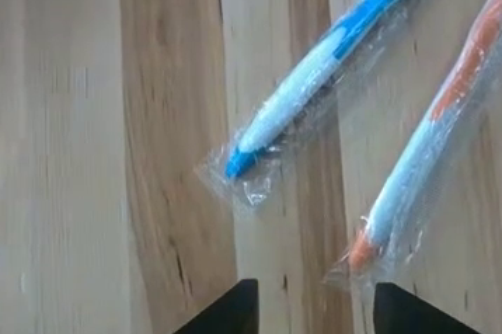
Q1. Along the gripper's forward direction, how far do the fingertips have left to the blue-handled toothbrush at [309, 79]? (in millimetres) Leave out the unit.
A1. 89

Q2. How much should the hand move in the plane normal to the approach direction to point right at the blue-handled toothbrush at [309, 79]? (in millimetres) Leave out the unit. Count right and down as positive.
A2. [+2, -51]

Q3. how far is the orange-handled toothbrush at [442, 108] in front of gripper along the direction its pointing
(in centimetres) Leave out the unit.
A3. 8.4

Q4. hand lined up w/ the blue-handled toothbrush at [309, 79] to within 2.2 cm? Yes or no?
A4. No.

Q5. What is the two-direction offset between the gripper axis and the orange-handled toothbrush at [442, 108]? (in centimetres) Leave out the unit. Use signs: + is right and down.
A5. [+5.3, -4.0]

